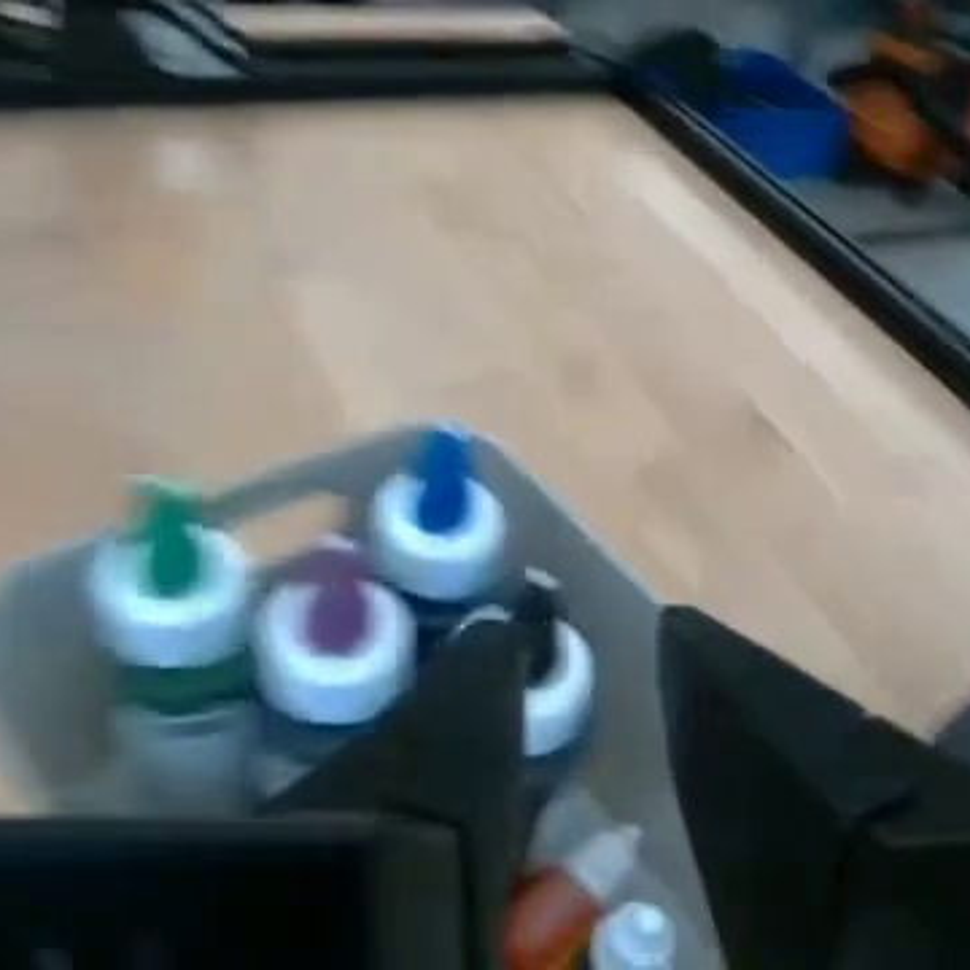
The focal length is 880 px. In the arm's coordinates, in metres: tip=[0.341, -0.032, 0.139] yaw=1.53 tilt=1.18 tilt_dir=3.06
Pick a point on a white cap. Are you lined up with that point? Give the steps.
White cap: pixel (650, 933)
Spot straight below the gripper: below the image
Offset right in the image: about 0.041 m
Offset up in the image: about 0.019 m
Image right, in the arm's axes = (cos(yaw), sin(yaw)) = (cos(1.53), sin(1.53)) = (0.041, 0.999)
Image up, in the arm's axes = (-sin(yaw), cos(yaw)) = (-0.999, 0.041)
Move = offset right * image right + offset up * image up = 0.041 * (0.041, 0.999) + 0.019 * (-0.999, 0.041) = (-0.017, 0.042) m
New position = tip + move = (0.341, -0.032) + (-0.017, 0.042) = (0.324, 0.010) m
Distance to move = sqrt((-0.017)^2 + 0.042^2) = 0.045 m
Lined up (within 0.02 m)? 0.045 >= 0.02, so no
